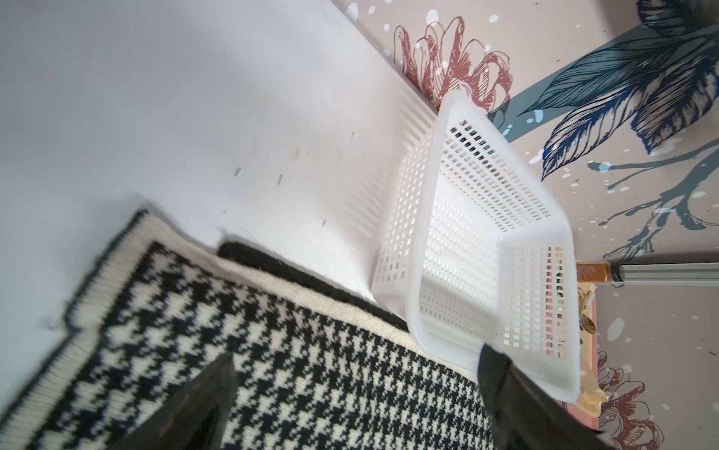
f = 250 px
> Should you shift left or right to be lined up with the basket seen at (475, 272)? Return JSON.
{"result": "right"}
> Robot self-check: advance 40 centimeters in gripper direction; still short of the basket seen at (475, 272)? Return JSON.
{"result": false}
